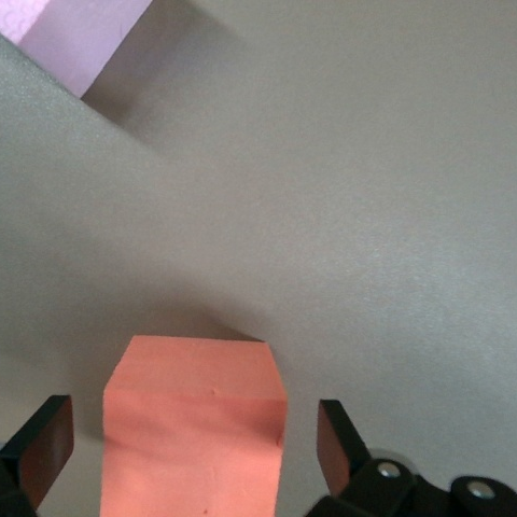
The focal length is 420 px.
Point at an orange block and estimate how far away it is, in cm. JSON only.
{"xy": [194, 432], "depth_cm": 13.6}
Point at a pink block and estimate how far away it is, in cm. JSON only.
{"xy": [74, 32], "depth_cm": 13.7}
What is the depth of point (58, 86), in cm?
17.6
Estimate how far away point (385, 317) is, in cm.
19.5
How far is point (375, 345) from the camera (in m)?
0.197
